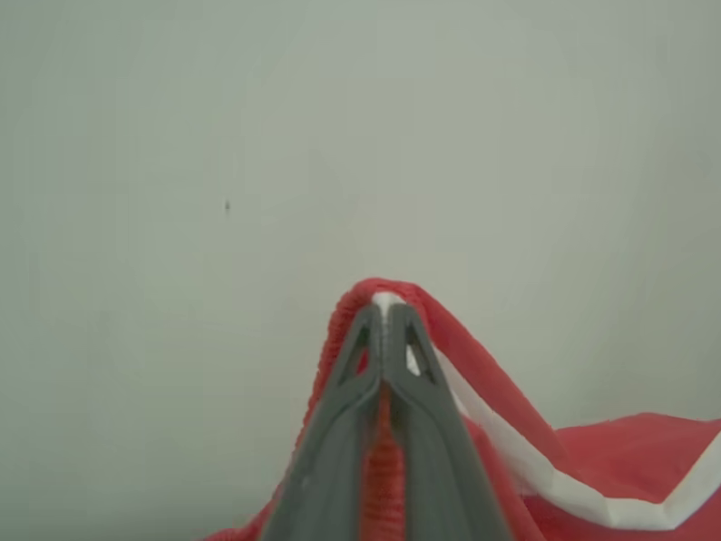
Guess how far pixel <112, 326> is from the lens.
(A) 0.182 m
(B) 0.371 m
B
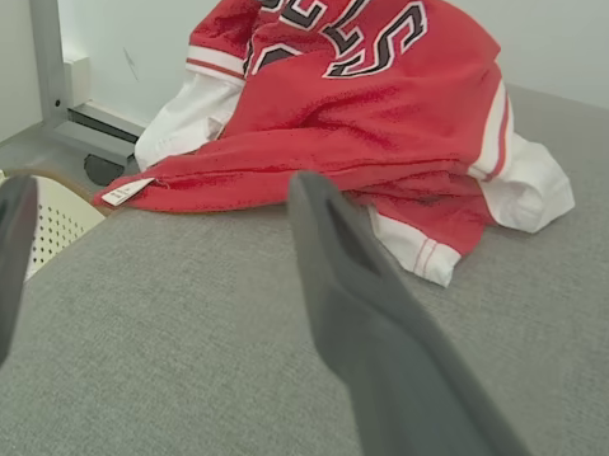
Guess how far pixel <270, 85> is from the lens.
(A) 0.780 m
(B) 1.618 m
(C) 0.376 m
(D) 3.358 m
C
